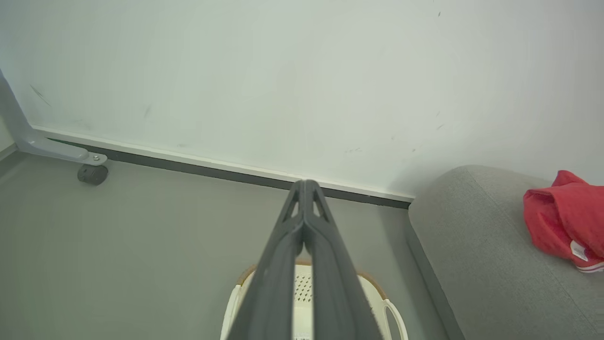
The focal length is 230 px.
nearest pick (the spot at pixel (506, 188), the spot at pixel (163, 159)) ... The spot at pixel (506, 188)
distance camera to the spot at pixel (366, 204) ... 85.4 centimeters
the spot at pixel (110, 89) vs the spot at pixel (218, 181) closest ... The spot at pixel (110, 89)
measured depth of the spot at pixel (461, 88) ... 58.9 centimeters
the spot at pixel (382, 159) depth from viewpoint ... 73.3 centimeters
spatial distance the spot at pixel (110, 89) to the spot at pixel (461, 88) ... 88.9 centimeters
